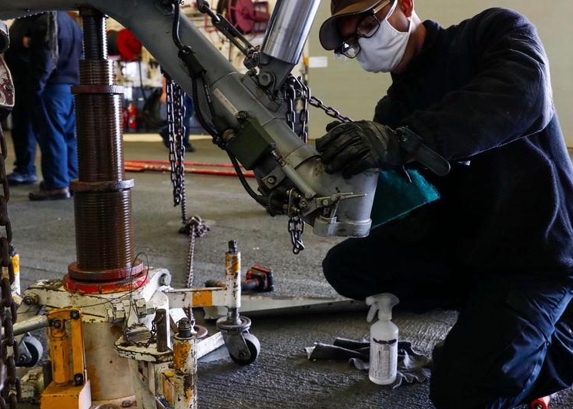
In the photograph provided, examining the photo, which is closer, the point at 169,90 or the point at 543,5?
the point at 169,90

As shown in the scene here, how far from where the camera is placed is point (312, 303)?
7.62 ft

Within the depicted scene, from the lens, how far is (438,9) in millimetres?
8670

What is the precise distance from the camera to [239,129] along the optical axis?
57.0 inches

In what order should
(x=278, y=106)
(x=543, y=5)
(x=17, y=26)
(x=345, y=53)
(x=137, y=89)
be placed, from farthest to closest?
(x=137, y=89) > (x=543, y=5) > (x=17, y=26) > (x=345, y=53) > (x=278, y=106)

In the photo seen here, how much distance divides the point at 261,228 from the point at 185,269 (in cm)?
99

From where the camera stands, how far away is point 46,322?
152 centimetres

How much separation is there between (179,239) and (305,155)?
2282 millimetres

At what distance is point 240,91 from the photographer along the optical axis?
4.78 feet

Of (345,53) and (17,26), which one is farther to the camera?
(17,26)

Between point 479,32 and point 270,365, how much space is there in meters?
1.23

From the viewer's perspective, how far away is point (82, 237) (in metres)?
1.60

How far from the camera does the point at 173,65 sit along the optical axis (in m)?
1.50

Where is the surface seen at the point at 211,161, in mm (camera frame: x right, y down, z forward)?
(-963, -554, 7436)

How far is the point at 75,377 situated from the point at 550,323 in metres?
1.29

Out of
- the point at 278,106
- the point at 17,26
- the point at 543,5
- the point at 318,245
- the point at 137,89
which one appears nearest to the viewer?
the point at 278,106

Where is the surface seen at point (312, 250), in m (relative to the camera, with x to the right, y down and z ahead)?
(0.15, 0.26, 3.33)

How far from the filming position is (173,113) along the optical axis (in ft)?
6.23

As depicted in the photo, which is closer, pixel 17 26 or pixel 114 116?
pixel 114 116

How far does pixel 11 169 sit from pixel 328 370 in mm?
6461

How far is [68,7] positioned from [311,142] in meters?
8.22

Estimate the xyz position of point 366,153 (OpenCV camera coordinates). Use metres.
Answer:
(0.19, -0.12, 1.34)

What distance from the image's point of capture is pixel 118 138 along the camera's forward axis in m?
1.63
